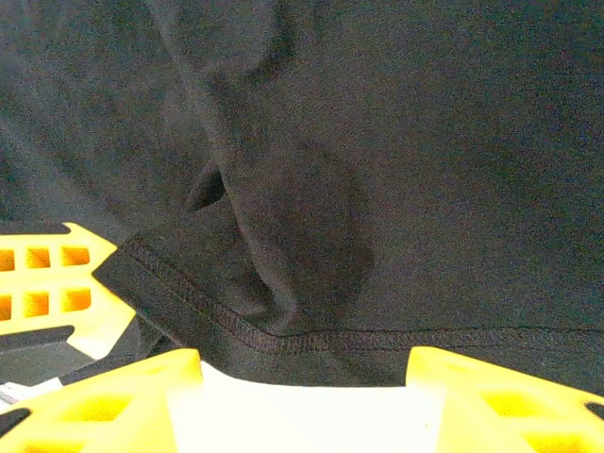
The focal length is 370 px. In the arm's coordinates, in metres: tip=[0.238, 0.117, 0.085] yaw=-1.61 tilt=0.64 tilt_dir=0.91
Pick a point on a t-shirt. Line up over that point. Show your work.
T-shirt: at (334, 186)
Where the gripper would land: (394, 293)
Error right in the picture: about -0.027 m
Error up in the picture: about 0.045 m
Picture right, in the arm's axes = (cos(yaw), sin(yaw)) = (cos(-1.61), sin(-1.61)) = (-0.039, -0.999)
Picture up, in the arm's axes = (-sin(yaw), cos(yaw)) = (0.999, -0.039)
Move = error right * picture right + error up * picture up = -0.027 * (-0.039, -0.999) + 0.045 * (0.999, -0.039) = (0.046, 0.025) m
New position = tip + move = (0.238, 0.117) + (0.046, 0.025) = (0.284, 0.142) m
Length of the move = sqrt(0.046^2 + 0.025^2) = 0.052 m
Lined up already (within 0.02 m)? 0.052 >= 0.02, so no
